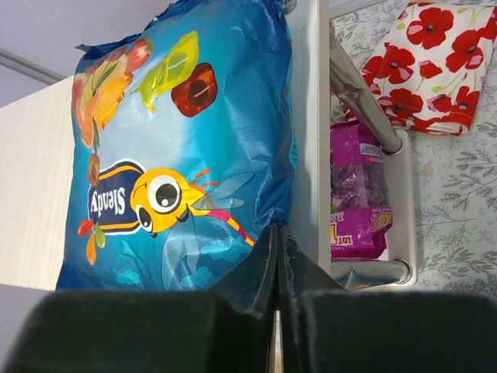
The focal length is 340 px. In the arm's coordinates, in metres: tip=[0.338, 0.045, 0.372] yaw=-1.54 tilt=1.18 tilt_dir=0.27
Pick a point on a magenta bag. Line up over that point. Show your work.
Magenta bag: pixel (360, 221)
Going straight down, the gripper lands at: (408, 257)
Gap right in the picture ≈ -0.035 m
Gap up in the picture ≈ 0.037 m
Picture right, in the arm's axes = (cos(yaw), sin(yaw)) = (cos(-1.54), sin(-1.54)) = (0.031, -1.000)
Picture up, in the arm's axes = (-sin(yaw), cos(yaw)) = (1.000, 0.031)
Move = gap right * picture right + gap up * picture up = -0.035 * (0.031, -1.000) + 0.037 * (1.000, 0.031) = (0.036, 0.036) m
New position = tip + move = (0.338, 0.045) + (0.036, 0.036) = (0.374, 0.081) m
Length of the move = sqrt(0.036^2 + 0.036^2) = 0.051 m
Lined up already (within 0.02 m)? 0.051 >= 0.02, so no
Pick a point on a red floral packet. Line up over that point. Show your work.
Red floral packet: pixel (424, 70)
Going straight down, the gripper lands at: (408, 257)
Gap right in the picture ≈ 0.038 m
Gap up in the picture ≈ 0.262 m
Picture right, in the arm's axes = (cos(yaw), sin(yaw)) = (cos(-1.54), sin(-1.54)) = (0.031, -1.000)
Picture up, in the arm's axes = (-sin(yaw), cos(yaw)) = (1.000, 0.031)
Move = gap right * picture right + gap up * picture up = 0.038 * (0.031, -1.000) + 0.262 * (1.000, 0.031) = (0.263, -0.030) m
New position = tip + move = (0.338, 0.045) + (0.263, -0.030) = (0.601, 0.015) m
Length of the move = sqrt(0.263^2 + (-0.030)^2) = 0.265 m
Lined up already (within 0.02 m)? 0.265 >= 0.02, so no
